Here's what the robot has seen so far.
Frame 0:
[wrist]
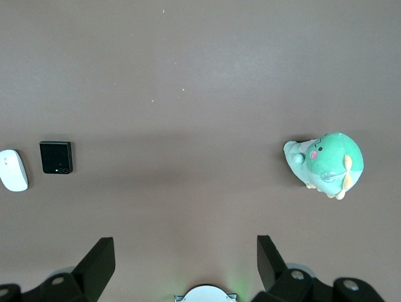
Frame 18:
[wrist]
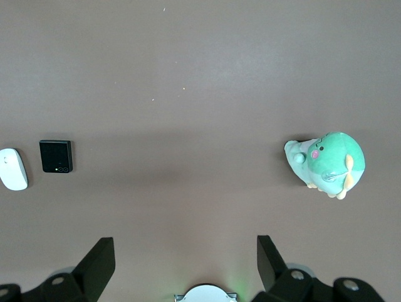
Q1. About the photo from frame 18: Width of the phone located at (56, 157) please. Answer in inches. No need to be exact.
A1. 3

